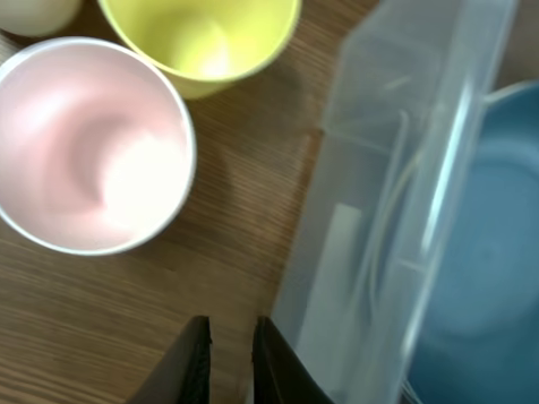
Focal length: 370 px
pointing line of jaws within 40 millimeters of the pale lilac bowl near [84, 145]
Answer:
No
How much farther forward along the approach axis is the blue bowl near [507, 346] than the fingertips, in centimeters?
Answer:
The blue bowl near [507, 346] is 9.8 centimeters ahead.
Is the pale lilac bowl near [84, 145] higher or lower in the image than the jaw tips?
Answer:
In the image, the pale lilac bowl near [84, 145] appears higher than the jaw tips.
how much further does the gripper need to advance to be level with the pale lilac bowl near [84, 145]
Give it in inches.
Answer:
The pale lilac bowl near [84, 145]: 5.0 inches.
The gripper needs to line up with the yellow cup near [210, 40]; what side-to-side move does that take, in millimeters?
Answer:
Something like 15 millimeters to the left.
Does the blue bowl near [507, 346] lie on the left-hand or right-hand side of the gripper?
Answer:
The blue bowl near [507, 346]? right.
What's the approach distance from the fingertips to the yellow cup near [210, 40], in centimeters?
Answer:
16.9 centimeters ahead.
